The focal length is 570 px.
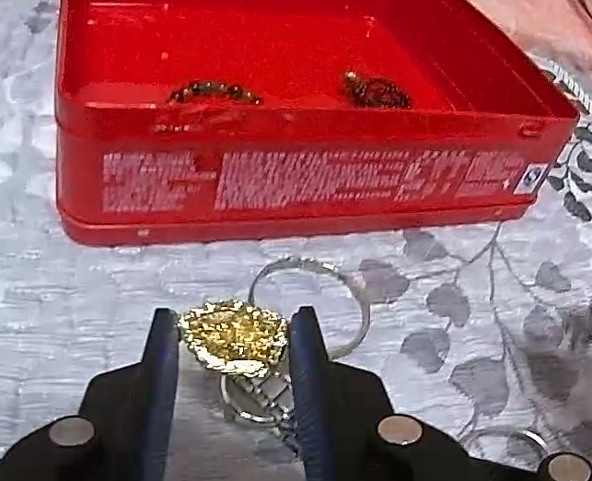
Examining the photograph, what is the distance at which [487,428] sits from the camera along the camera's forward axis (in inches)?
8.09

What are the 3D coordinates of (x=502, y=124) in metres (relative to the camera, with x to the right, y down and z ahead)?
(0.092, -0.049, 0.236)

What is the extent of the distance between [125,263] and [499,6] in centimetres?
74.0

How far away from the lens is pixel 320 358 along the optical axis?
0.340 ft

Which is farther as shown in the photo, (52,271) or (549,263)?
(549,263)

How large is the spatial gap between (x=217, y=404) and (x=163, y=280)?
56 millimetres

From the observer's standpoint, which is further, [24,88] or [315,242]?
[24,88]

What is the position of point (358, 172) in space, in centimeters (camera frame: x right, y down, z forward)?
(2.6, -2.7, 22.9)

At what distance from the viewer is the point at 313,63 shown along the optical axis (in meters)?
0.36

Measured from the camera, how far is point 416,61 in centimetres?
39.9

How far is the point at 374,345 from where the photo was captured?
22.1 centimetres

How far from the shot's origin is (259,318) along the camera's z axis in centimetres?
13.4

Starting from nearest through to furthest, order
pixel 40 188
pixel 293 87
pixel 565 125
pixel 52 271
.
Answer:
pixel 52 271 < pixel 40 188 < pixel 565 125 < pixel 293 87

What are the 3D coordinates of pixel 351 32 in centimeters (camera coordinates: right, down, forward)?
(4.4, -15.6, 41.0)

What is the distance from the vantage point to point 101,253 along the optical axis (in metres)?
0.22

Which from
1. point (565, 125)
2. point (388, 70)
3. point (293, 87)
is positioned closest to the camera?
point (565, 125)

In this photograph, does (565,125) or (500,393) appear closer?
(500,393)

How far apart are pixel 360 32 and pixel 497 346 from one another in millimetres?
275

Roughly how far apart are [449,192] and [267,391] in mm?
130

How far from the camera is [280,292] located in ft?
0.74

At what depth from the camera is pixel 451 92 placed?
1.196 ft

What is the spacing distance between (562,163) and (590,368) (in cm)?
16.7

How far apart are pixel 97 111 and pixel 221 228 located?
7.6 centimetres
